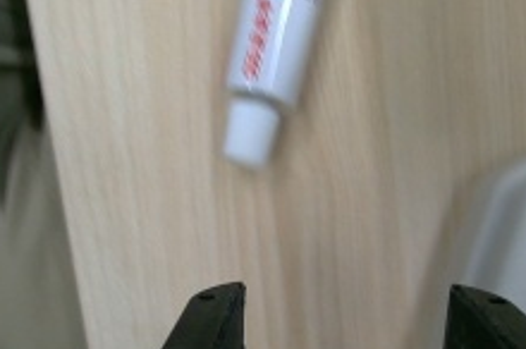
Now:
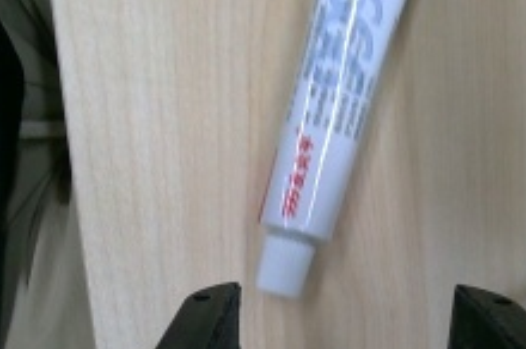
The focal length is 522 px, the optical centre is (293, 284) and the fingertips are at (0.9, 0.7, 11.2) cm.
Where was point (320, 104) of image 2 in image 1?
out of view
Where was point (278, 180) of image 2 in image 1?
[240, 42]
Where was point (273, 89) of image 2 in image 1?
out of view
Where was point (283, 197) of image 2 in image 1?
[246, 59]
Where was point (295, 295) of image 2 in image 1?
[263, 162]
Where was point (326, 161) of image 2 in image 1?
[287, 23]
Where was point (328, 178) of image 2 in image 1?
[290, 39]
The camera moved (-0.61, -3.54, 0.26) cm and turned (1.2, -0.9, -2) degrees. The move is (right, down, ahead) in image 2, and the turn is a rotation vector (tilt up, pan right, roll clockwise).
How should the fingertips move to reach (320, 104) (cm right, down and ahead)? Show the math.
In image 1: out of view, so can't triangulate
Depth by eye ≈ 14.1 cm
Right of the camera = (x − centre x) × depth ÷ focal length = (320 − 293) × 14.1 ÷ 522 = 0.7 cm
Down from the camera = (y − centre y) × depth ÷ focal length = (104 − 284) × 14.1 ÷ 522 = -4.9 cm
From the fingertips = (right, down, depth) − fingertips = (0.7, -4.9, 14.1) − (0.9, 0.7, 11.2) = (-0.2, -5.6, 2.9) cm
Between the fingers? no
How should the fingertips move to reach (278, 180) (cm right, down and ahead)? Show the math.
In image 1: (240, 42)
Lens distortion: small
Corrected for the turn = (240, 42) rotated by (-1.2, 0.9, 2) degrees = (257, 54)
Shift in y = 54 − 180 = -126 px
Pixels from centre = 54 − 284 = -230 px
Depth = (focal length × move down − pixels from centre × move ahead) ÷ shift = (522 × (-3.54) − (-230) × 0.26) ÷ (-126) = (-1847.88 − (-59.8)) ÷ (-126) = -1788.08 ÷ (-126) = 14.2 cm
Right of the camera = (x − centre x) × depth ÷ focal length = (278 − 293) × 14.2 ÷ 522 = -0.4 cm
Down from the camera = (y − centre y) × depth ÷ focal length = (180 − 284) × 14.2 ÷ 522 = -2.8 cm
From the fingertips = (right, down, depth) − fingertips = (-0.4, -2.8, 14.2) − (0.9, 0.7, 11.2) = (-1.3, -3.5, 3.0) cm
Between the fingers? no
